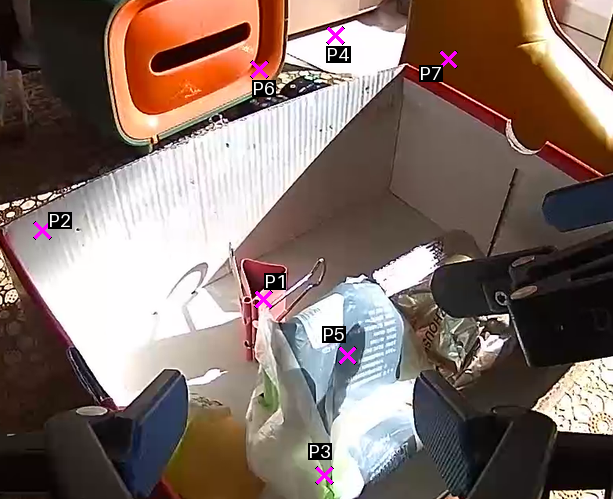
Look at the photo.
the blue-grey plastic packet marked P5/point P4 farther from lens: point P4
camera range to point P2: 26.4 cm
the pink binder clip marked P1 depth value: 30.8 cm
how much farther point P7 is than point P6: 17.2 cm
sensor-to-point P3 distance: 20.9 cm
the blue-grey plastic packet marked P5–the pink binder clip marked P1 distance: 7.5 cm
